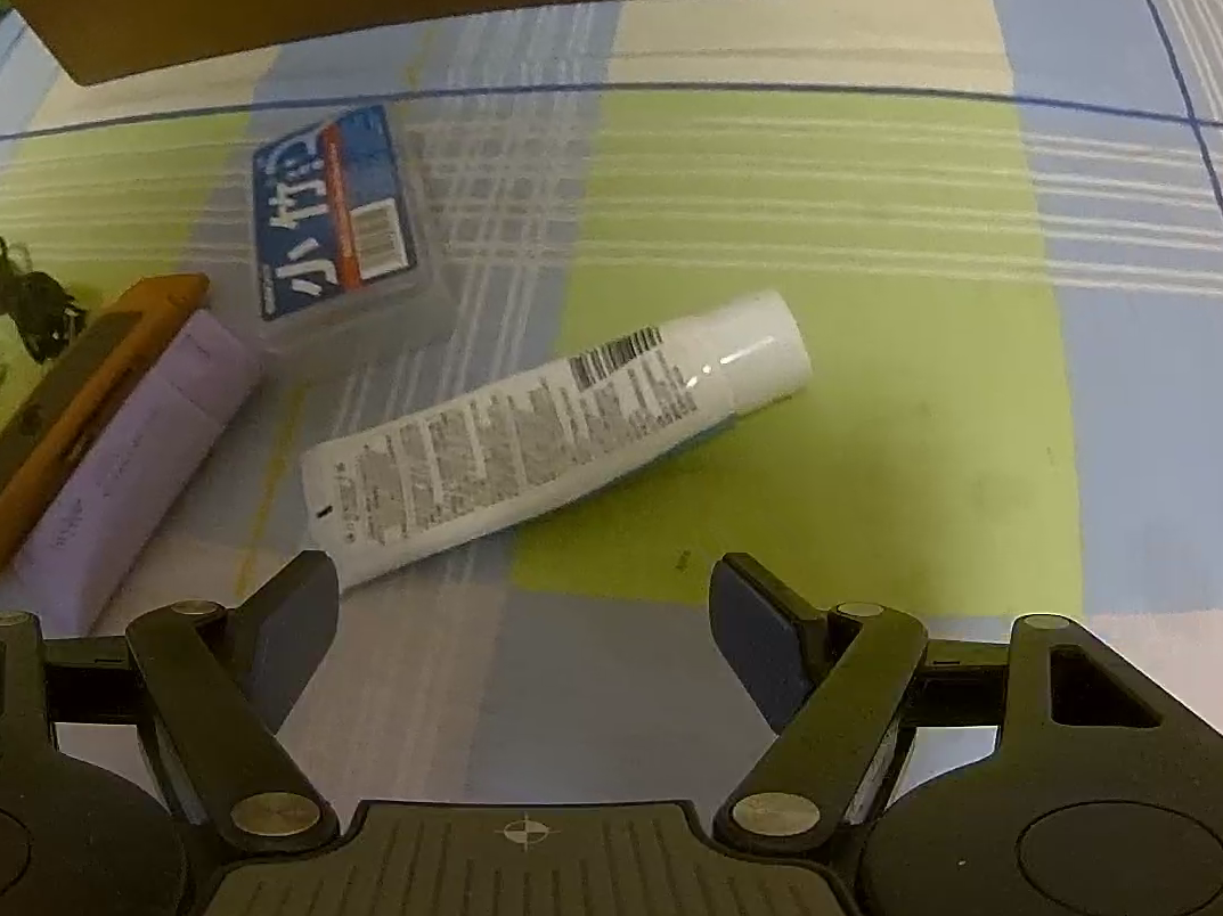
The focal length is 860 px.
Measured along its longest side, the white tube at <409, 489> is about 0.140m.
